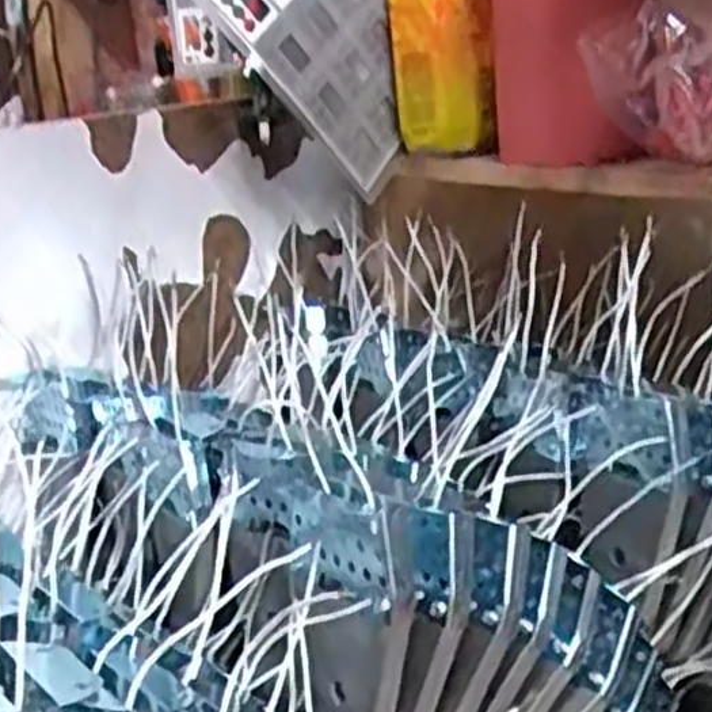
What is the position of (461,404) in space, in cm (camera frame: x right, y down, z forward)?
(6.4, 2.9, 59.5)

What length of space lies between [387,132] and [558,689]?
40.1cm

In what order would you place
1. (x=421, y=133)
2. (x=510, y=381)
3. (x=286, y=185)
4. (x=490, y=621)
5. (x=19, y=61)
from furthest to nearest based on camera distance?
(x=19, y=61) > (x=286, y=185) > (x=421, y=133) > (x=510, y=381) > (x=490, y=621)

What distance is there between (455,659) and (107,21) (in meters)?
0.909

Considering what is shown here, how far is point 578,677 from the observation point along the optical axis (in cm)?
44.5

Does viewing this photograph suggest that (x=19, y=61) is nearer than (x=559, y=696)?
No

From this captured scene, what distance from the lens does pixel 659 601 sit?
0.493 meters

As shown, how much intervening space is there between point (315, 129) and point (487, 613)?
36.4 cm

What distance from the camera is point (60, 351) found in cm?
63.4

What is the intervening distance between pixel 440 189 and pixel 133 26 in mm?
564

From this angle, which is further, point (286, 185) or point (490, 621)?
point (286, 185)

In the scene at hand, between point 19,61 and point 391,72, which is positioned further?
point 19,61

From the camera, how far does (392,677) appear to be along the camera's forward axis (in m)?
0.392

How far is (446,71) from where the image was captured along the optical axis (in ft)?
2.084

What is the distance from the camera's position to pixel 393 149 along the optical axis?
0.696 metres

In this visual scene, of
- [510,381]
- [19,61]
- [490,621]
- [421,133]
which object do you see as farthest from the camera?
[19,61]

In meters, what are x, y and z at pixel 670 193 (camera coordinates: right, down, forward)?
(0.171, -0.089, 0.536)

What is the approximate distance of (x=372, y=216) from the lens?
73.5 cm

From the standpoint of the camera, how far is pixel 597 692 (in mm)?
448

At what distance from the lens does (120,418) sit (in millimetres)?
544

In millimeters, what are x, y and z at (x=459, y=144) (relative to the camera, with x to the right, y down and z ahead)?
(69, -141, 654)

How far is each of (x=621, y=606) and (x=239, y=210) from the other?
385mm

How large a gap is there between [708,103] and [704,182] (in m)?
0.058
